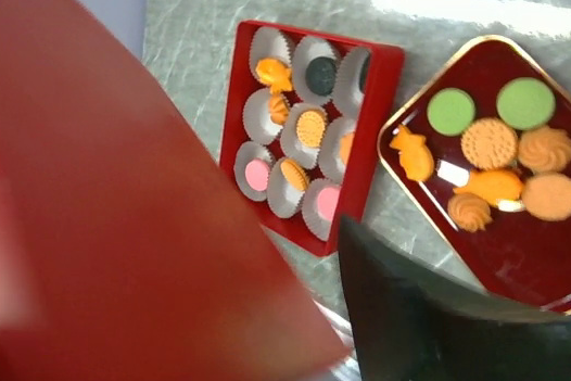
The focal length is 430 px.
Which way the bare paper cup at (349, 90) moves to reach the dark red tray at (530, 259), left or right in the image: right.
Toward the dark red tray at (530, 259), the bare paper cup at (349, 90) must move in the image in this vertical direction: down.
